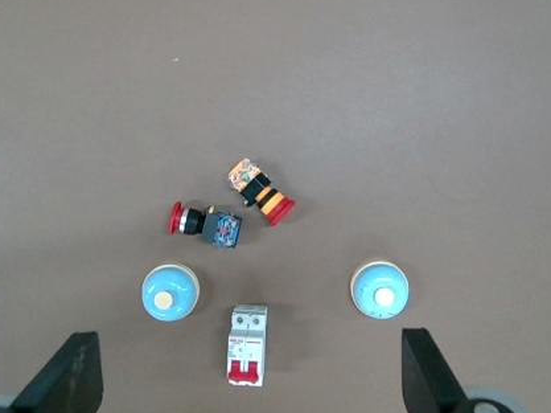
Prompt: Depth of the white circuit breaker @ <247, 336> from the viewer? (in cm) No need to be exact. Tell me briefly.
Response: Looking through the camera, the white circuit breaker @ <247, 336> is about 53cm away.

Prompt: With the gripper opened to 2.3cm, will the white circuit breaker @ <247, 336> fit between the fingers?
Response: nope

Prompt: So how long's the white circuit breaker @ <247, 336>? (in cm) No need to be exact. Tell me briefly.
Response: End to end, the white circuit breaker @ <247, 336> spans about 8cm.

